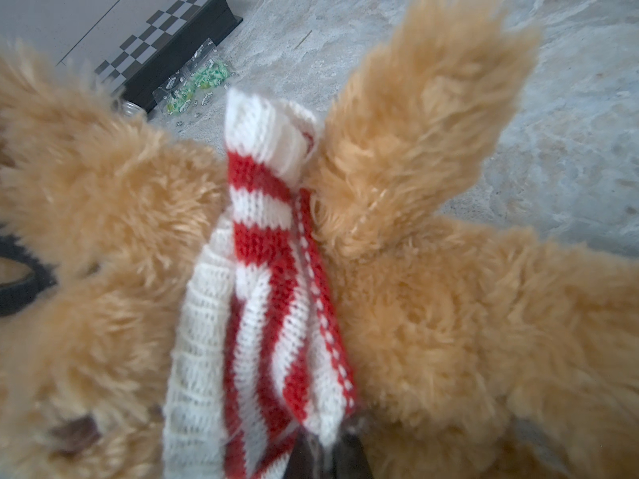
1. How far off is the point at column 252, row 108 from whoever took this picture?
Looks like 3.0 inches.
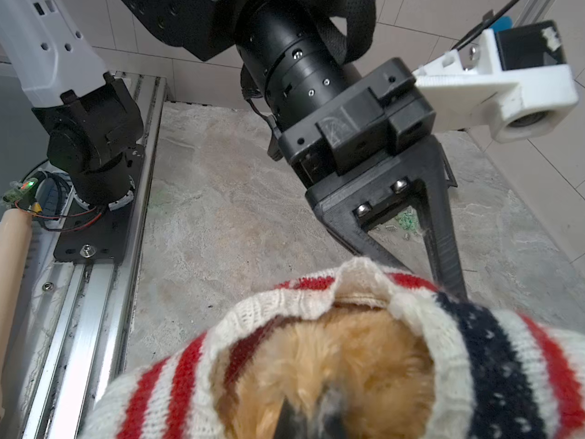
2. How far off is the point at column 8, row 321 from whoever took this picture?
Looks like 11.6 inches.
